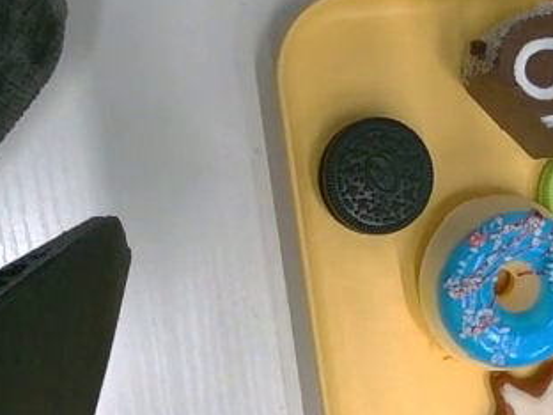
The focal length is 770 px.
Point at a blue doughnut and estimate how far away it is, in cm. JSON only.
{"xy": [495, 336], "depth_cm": 29.1}
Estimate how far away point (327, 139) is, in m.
0.309
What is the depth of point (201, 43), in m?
0.299
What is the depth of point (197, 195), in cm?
29.5
